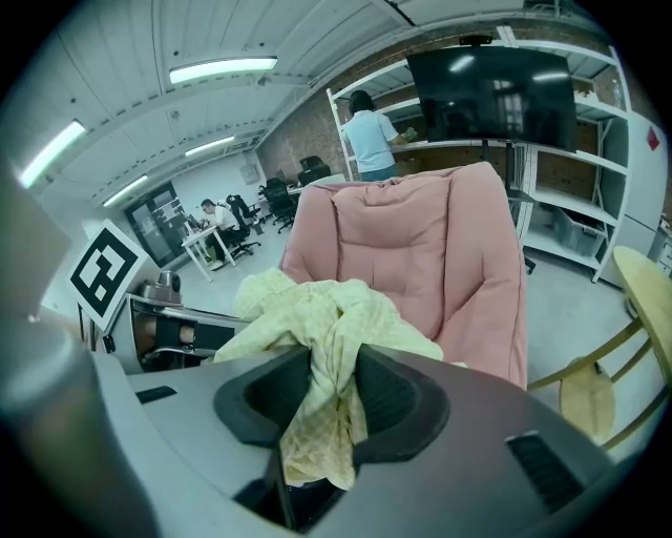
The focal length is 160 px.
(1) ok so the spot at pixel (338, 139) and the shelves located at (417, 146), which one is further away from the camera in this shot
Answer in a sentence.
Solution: Comparing how far the spot at pixel (338, 139) and the shelves located at (417, 146) are from the camera, the farther is the spot at pixel (338, 139).
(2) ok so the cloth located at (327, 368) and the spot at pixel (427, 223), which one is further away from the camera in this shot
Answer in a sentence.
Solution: Comparing how far the cloth located at (327, 368) and the spot at pixel (427, 223) are from the camera, the farther is the spot at pixel (427, 223).
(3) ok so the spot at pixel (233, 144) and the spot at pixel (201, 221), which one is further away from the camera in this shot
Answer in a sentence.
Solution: Comparing how far the spot at pixel (233, 144) and the spot at pixel (201, 221) are from the camera, the farther is the spot at pixel (233, 144).
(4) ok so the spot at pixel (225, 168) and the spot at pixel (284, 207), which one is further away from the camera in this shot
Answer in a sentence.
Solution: Comparing how far the spot at pixel (225, 168) and the spot at pixel (284, 207) are from the camera, the farther is the spot at pixel (225, 168).
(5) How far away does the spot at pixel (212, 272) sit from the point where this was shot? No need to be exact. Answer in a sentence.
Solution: The spot at pixel (212, 272) is at a depth of 8 feet.
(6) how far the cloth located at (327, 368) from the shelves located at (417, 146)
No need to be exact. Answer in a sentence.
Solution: The segment joining the cloth located at (327, 368) and the shelves located at (417, 146) has a length of 6 feet.
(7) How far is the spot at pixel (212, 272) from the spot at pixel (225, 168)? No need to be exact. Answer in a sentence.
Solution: The 3D distance between the spot at pixel (212, 272) and the spot at pixel (225, 168) comes to 12 feet.
